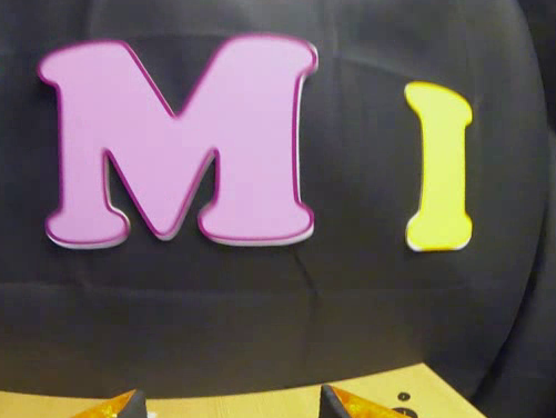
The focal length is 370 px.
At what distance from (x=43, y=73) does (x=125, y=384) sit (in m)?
0.575

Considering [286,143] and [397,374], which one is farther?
[397,374]

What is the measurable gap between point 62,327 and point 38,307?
5.4 centimetres

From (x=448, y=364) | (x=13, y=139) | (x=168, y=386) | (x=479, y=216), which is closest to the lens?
(x=13, y=139)

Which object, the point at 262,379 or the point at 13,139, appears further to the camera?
the point at 262,379

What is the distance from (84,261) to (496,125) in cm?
76.1

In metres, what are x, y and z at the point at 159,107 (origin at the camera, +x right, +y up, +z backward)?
(-0.145, 0.151, -0.423)

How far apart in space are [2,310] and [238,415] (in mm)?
437

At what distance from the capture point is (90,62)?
391mm

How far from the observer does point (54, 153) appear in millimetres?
401

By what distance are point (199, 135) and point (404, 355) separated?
0.603 m

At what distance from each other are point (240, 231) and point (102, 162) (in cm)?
21.1

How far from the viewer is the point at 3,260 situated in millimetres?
404

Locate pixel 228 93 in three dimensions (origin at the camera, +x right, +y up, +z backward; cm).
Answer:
(-5.9, 17.0, -44.0)

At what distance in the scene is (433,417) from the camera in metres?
0.478

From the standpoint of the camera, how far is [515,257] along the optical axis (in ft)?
2.176

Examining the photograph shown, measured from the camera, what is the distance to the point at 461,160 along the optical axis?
0.566m

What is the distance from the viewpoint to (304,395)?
22.30 inches

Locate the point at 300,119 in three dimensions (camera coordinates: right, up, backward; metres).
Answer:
(0.032, 0.137, -0.471)

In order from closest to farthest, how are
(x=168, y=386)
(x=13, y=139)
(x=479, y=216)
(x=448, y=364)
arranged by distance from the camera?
(x=13, y=139) → (x=168, y=386) → (x=479, y=216) → (x=448, y=364)

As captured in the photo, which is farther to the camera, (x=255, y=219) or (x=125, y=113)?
(x=255, y=219)

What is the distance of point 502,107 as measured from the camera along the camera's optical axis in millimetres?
590

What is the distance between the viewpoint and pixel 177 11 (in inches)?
16.19
